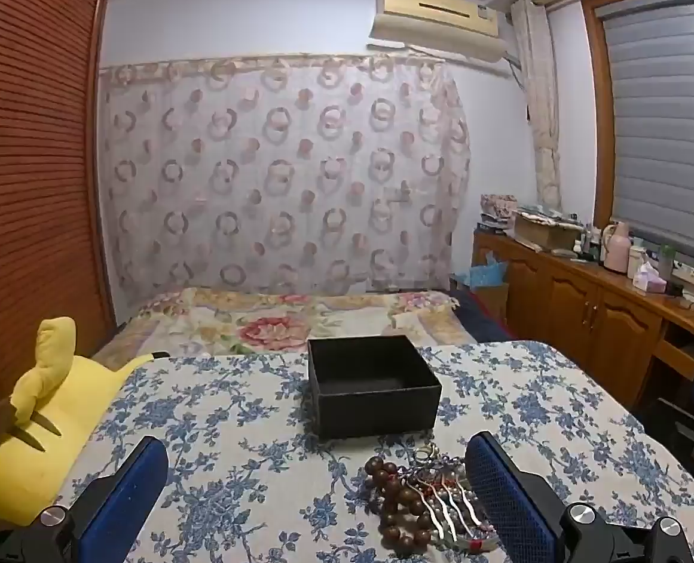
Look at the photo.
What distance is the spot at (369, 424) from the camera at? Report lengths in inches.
14.0 inches
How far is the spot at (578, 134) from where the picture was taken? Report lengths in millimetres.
1810 millimetres
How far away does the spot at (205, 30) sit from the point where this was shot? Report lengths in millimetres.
1802 millimetres
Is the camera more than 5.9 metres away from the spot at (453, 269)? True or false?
false
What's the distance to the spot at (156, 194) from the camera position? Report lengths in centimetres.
199.1 centimetres
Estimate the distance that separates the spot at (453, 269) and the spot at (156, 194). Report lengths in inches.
78.4 inches
